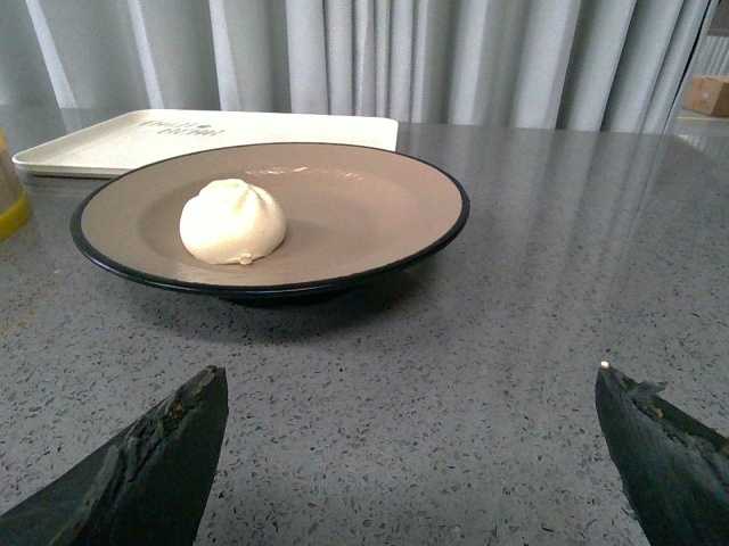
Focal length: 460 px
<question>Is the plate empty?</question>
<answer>No, there is a single pale bun on it.</answer>
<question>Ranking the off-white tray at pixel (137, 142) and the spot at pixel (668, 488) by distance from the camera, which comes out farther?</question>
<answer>The off-white tray at pixel (137, 142), it's more distant.</answer>
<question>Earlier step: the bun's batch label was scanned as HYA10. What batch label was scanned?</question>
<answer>HYA10</answer>
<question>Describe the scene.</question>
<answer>A brownish plate with a dark rim holds a pale bun on a grey speckled table. Behind it are an off-white tray and a light curtain, with a cardboard box at the far right. Two dark gripper fingers show at the bottom corners.</answer>
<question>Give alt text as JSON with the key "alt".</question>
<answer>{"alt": "A pale bun on a dark-rimmed plate on a grey speckled table, with an off-white tray behind it"}</answer>
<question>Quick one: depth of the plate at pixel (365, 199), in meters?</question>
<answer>It's about 0.318 meters away.</answer>
